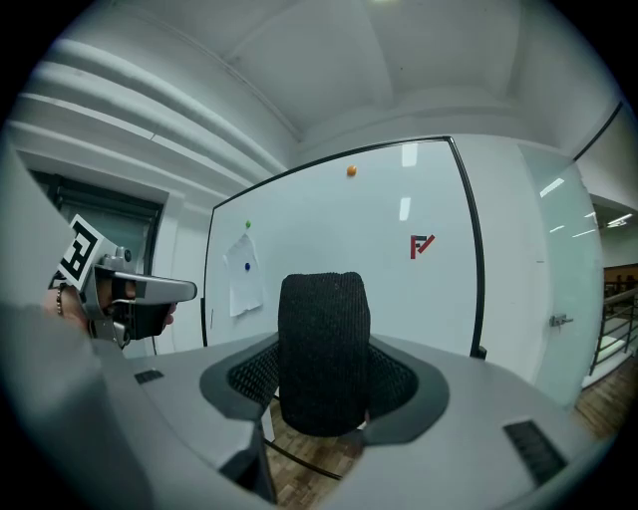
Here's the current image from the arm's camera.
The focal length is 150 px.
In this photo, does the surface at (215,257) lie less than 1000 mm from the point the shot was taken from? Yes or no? Yes
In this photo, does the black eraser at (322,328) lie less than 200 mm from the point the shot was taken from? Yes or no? Yes
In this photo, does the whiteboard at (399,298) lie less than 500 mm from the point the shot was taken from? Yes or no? Yes
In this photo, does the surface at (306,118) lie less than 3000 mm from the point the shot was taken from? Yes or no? Yes
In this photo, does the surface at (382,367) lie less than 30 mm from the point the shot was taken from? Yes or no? No
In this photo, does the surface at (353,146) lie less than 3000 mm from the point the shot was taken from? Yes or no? Yes
